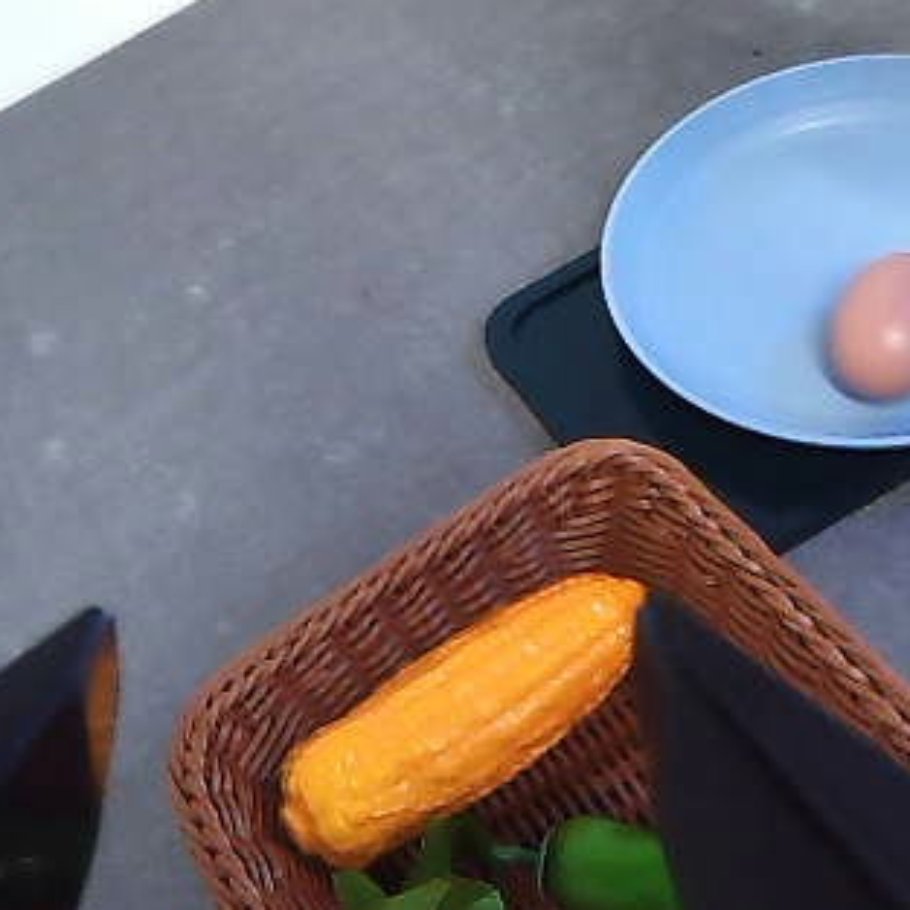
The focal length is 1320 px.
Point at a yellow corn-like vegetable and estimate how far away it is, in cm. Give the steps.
Pixel: (489, 699)
Opposite edges: (291, 834), (644, 598)
Span in pixels = sqrt((644 - 291)^2 + (834 - 598)^2) = 425 px
Actual span ≈ 13.7 cm
Depth = focal length * actual span / span in pixels = 1320 * 13.7 / 425 = 42.6 cm
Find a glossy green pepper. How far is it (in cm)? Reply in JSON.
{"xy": [606, 873], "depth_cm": 38.8}
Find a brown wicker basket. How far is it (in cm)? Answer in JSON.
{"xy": [611, 507], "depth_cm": 46.2}
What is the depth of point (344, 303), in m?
0.631
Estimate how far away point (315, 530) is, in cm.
55.1
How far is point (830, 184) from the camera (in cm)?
58.8
